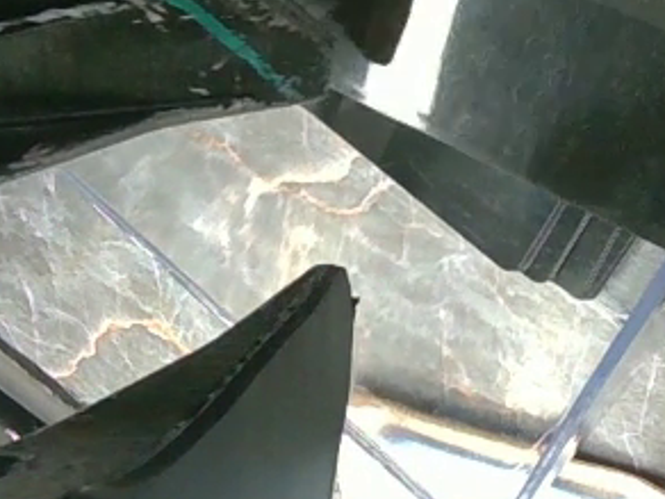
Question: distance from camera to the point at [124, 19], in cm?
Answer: approximately 14.5 cm

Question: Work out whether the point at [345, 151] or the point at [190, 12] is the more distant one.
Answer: the point at [345, 151]

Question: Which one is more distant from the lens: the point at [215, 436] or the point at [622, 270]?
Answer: the point at [622, 270]

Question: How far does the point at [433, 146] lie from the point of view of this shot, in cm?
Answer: approximately 19.0 cm

